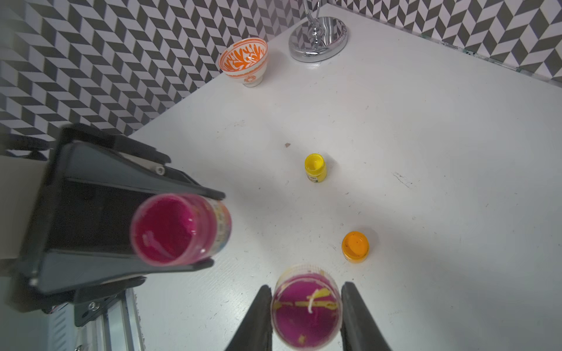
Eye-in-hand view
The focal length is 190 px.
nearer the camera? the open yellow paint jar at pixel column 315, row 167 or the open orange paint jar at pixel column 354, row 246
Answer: The open orange paint jar is nearer.
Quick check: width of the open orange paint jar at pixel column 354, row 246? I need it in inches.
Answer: Something like 1.3 inches.
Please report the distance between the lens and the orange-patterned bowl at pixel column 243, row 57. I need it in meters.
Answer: Close to 0.466 meters.
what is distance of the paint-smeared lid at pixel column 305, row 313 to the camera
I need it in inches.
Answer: Around 3.5 inches.
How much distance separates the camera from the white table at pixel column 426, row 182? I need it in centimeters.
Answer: About 29.3 centimeters.
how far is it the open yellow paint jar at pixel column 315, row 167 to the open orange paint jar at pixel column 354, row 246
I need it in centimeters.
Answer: 12.5 centimeters
